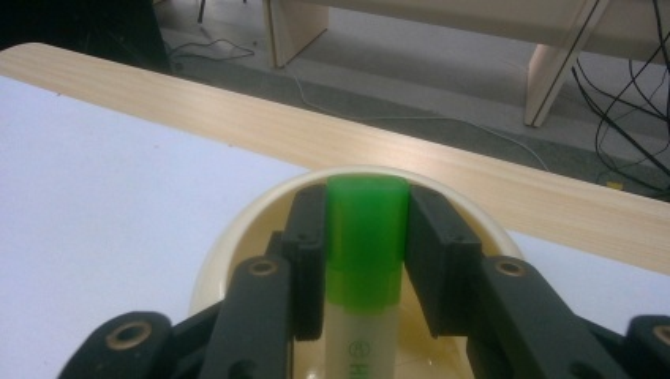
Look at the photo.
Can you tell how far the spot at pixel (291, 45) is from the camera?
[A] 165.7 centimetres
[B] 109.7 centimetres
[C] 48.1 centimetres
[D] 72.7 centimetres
[A] 165.7 centimetres
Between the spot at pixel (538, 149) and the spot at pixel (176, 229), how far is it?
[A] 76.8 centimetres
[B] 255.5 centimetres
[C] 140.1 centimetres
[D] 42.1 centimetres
[C] 140.1 centimetres
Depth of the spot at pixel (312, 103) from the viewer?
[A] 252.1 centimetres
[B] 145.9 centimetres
[B] 145.9 centimetres
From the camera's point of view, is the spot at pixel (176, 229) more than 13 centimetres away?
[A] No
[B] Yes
[B] Yes
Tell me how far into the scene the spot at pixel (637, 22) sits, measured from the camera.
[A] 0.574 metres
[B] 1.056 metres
[B] 1.056 metres
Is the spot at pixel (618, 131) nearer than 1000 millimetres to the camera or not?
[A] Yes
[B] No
[B] No
